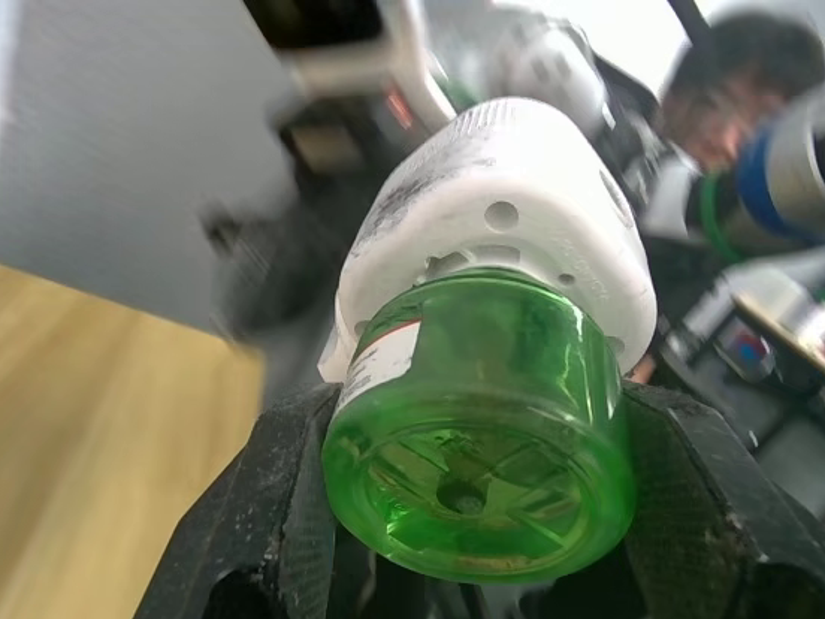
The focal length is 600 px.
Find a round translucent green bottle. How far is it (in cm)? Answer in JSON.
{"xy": [476, 456], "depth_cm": 7.6}
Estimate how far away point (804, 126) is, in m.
0.263
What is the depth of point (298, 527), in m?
0.066
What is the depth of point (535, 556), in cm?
8.6
